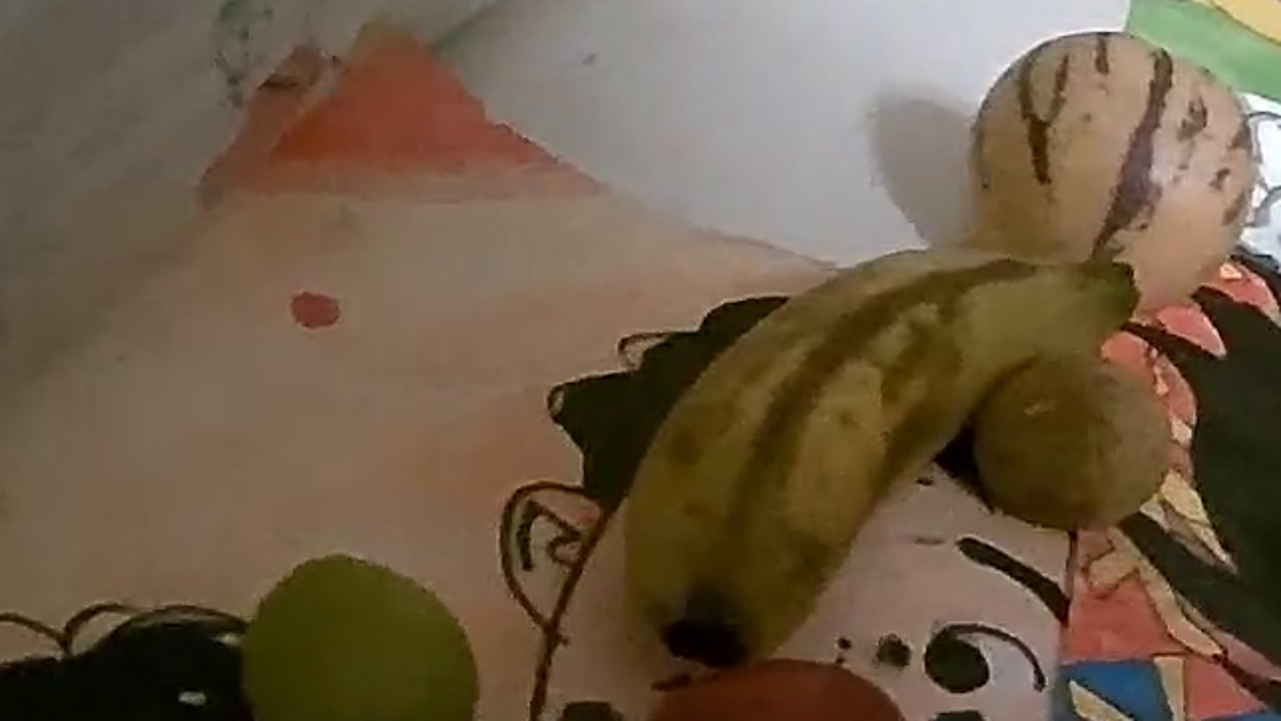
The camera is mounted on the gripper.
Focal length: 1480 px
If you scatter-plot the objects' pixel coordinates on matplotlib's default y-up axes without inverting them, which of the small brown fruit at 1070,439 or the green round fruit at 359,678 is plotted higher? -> The green round fruit
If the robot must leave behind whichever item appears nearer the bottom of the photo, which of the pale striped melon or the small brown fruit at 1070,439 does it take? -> The pale striped melon
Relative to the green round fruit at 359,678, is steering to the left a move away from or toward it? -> Toward
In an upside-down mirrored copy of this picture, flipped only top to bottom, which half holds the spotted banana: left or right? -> Right
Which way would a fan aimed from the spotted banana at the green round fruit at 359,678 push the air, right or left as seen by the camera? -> Left
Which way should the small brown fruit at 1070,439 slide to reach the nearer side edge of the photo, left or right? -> Right
